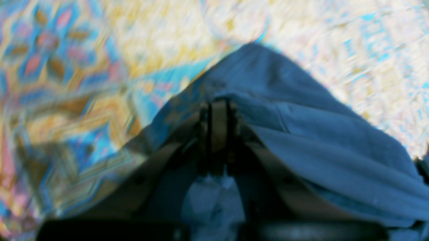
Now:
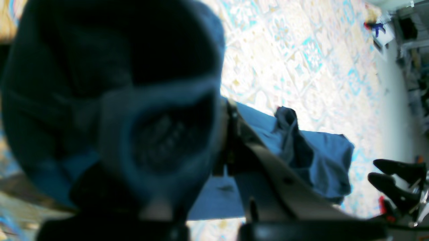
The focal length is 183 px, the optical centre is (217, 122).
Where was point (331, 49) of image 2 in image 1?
out of view
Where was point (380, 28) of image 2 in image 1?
out of view
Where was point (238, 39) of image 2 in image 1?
[373, 72]
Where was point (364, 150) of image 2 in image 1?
out of view
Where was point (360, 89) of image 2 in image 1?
out of view
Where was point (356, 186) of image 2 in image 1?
out of view
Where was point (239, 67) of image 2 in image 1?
[370, 100]
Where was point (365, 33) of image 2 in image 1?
out of view
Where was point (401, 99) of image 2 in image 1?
out of view
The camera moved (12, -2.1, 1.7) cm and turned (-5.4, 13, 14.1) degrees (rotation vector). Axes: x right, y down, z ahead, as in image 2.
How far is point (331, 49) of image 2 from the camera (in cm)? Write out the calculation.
Same point in image 1: out of view, so can't triangulate
Estimated depth ≈ 52.7 cm
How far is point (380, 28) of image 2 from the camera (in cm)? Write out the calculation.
Same point in image 1: out of view, so can't triangulate
Estimated depth ≈ 75.9 cm
